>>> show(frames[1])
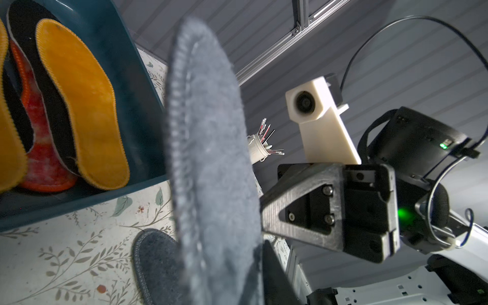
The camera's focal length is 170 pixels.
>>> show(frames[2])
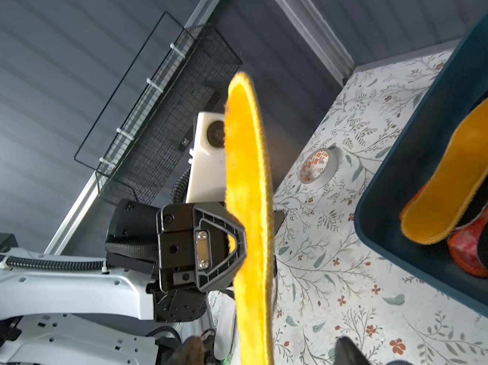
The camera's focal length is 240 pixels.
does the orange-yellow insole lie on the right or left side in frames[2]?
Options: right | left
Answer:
right
